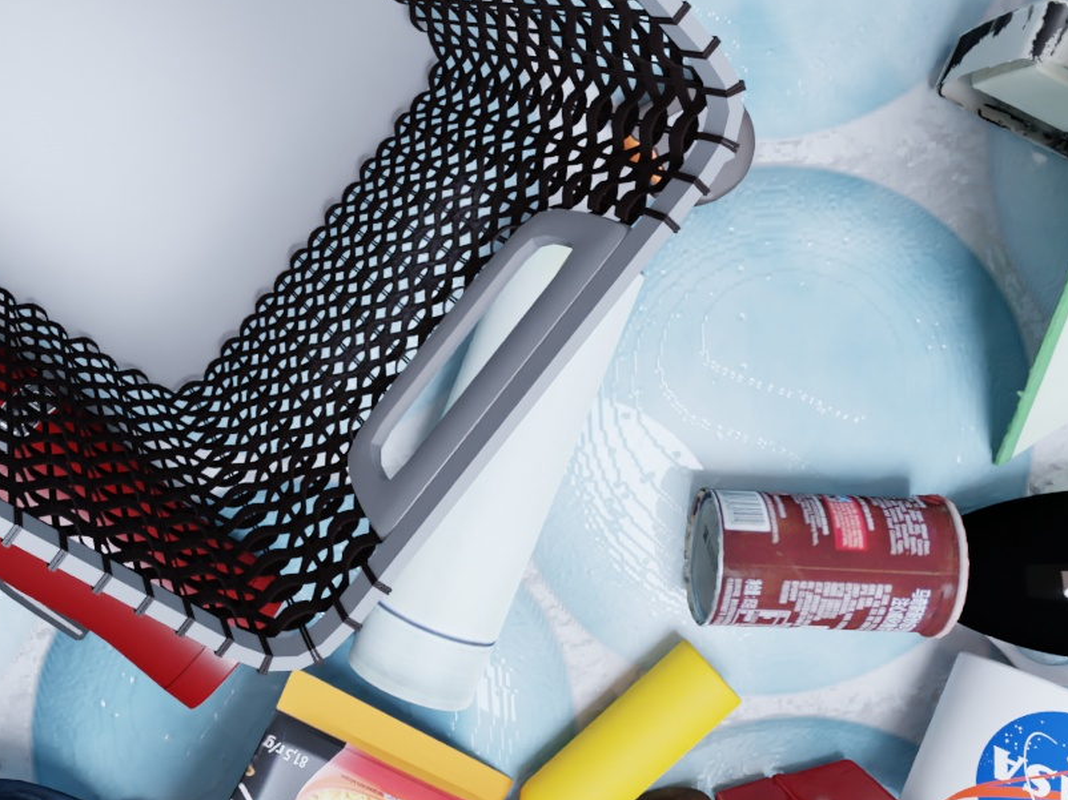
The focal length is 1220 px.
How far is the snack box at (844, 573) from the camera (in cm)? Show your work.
Edges: (686, 555), (969, 564)
Physical size across the line of sight ≈ 14.0 cm
Size in pixels = sqrt((969 - 686)^2 + (564 - 555)^2) = 283 px
Distance = focal length * physical size / size in pixels = 1220 * 14.0 / 283 = 60.4 cm
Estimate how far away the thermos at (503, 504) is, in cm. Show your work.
Edges: (568, 248), (388, 695)
Physical size across the line of sight ≈ 23.1 cm
Size in pixels = sqrt((568 - 388)^2 + (695 - 248)^2) = 482 px
Distance = focal length * physical size / size in pixels = 1220 * 23.1 / 482 = 58.5 cm
